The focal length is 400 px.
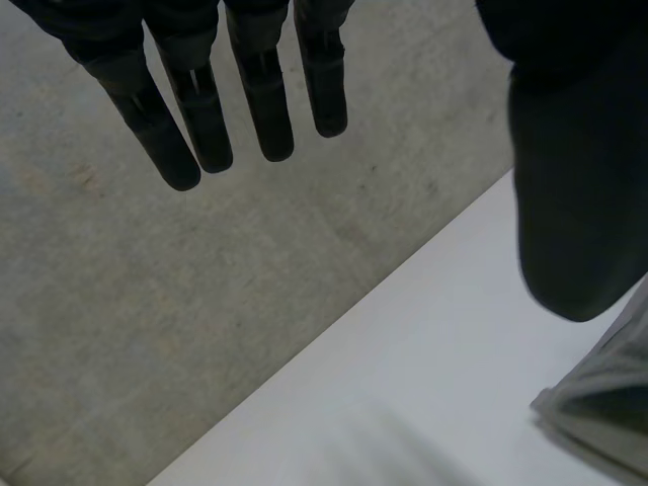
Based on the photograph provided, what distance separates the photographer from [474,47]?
0.77 metres

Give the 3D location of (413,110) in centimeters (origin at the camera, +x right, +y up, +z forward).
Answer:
(16.2, 24.8, 72.6)

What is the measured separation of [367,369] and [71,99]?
0.55 m

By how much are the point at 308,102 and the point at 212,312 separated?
375mm

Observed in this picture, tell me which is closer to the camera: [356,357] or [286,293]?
[356,357]

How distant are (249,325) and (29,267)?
313mm

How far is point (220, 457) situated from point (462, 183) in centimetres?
61.1

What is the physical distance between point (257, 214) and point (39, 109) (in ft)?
1.08

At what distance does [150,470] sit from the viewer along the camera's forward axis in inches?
22.85

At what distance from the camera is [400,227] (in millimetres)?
715

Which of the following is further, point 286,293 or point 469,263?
point 286,293

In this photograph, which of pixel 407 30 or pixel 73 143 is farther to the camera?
pixel 407 30

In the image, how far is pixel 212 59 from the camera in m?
0.62

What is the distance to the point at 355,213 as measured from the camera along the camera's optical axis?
68.8 cm

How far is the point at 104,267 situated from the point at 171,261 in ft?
0.30

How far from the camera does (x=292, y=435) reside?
0.45 meters

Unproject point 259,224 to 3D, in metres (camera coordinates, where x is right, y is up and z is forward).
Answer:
(-0.104, 0.035, 0.636)

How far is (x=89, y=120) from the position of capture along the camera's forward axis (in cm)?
56.2

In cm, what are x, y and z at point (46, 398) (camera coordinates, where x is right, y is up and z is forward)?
(-38.4, -21.0, 54.2)

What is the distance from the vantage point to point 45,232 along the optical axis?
0.54 metres

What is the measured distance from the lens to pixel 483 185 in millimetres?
771
